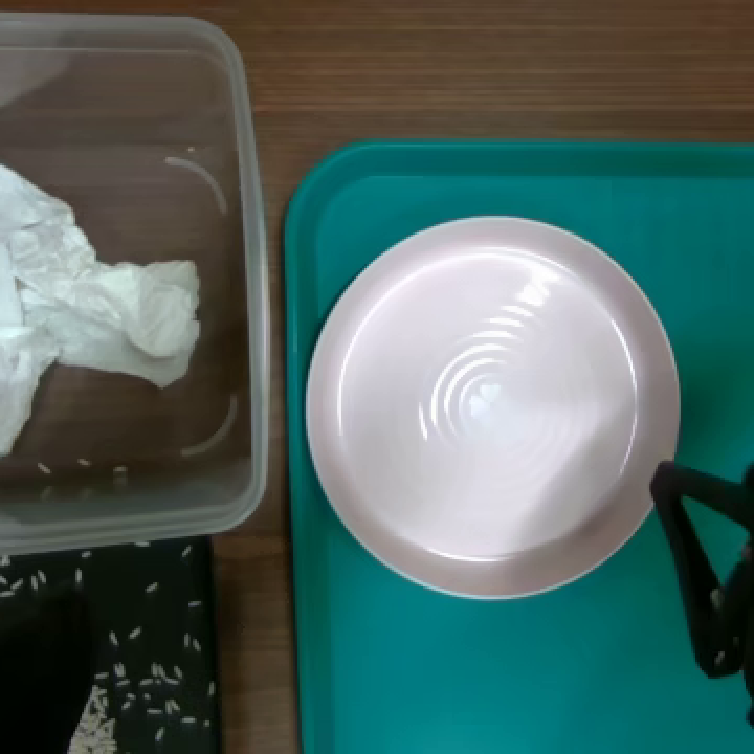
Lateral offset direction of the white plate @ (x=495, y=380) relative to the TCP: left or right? right
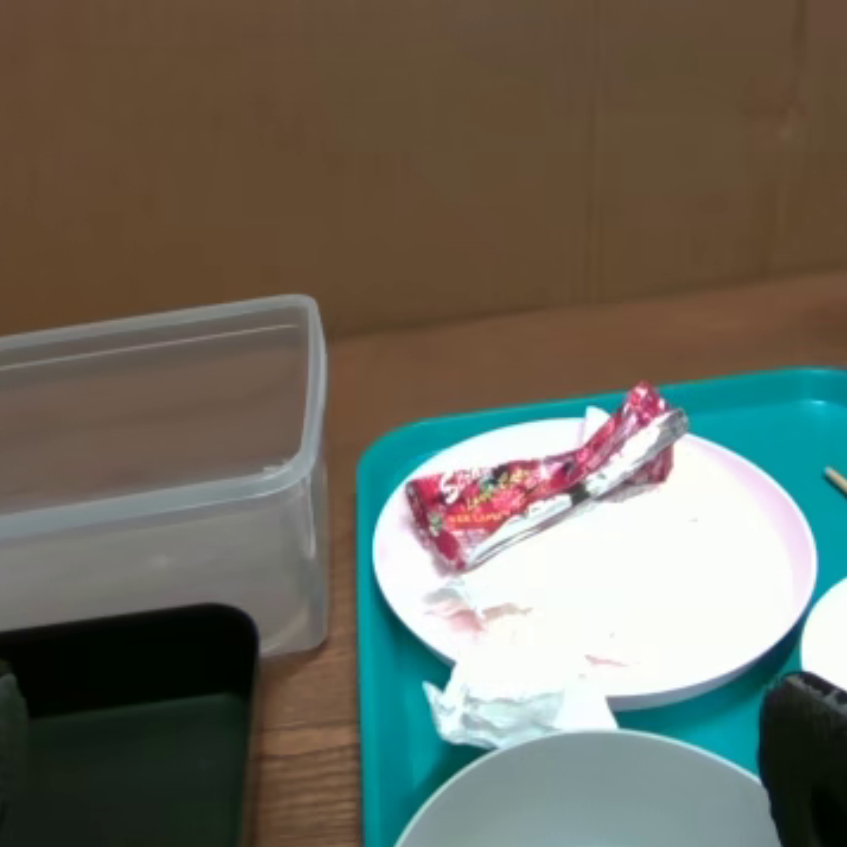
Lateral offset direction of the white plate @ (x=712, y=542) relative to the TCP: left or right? right
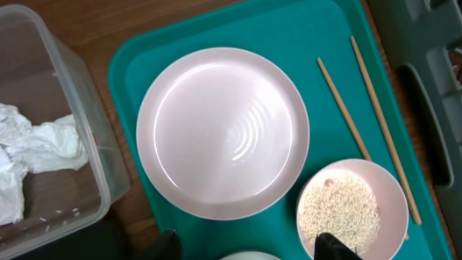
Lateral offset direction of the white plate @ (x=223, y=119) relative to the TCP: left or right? left
